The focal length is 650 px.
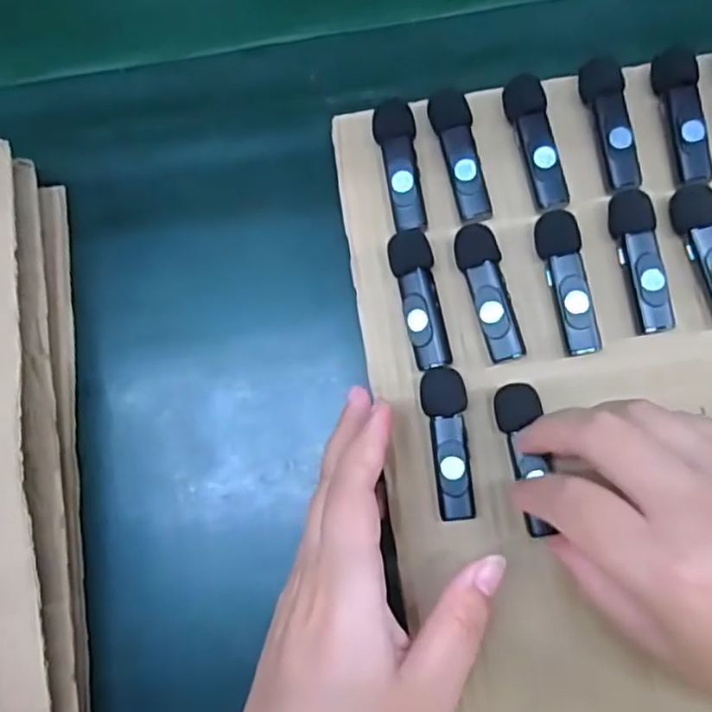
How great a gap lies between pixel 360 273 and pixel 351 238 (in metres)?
0.018

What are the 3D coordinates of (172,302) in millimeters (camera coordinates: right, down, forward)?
(-96, -28, 342)

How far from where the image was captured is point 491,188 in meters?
0.316

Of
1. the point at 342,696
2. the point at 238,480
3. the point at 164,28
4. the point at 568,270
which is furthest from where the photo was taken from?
the point at 164,28

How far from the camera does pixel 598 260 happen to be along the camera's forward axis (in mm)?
304

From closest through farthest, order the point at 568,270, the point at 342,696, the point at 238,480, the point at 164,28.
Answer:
the point at 342,696, the point at 568,270, the point at 238,480, the point at 164,28

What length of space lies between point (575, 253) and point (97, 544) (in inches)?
10.54

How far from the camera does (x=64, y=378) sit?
0.332m

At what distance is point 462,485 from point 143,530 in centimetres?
16.0

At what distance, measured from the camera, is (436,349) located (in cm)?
29.1

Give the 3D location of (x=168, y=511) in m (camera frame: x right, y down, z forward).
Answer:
(-0.093, 0.078, 0.326)

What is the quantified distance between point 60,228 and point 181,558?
18.4 cm

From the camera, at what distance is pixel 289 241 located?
1.119 ft

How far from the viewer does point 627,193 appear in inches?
11.70

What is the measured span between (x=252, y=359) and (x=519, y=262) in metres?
0.142

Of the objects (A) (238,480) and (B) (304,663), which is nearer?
(B) (304,663)

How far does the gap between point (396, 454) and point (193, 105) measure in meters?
0.220

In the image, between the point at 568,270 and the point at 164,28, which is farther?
the point at 164,28

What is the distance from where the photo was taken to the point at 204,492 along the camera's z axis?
0.326 m

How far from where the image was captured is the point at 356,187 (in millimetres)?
320

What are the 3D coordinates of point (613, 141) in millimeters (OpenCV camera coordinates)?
(117, -98, 299)

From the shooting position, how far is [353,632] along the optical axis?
22.2 cm
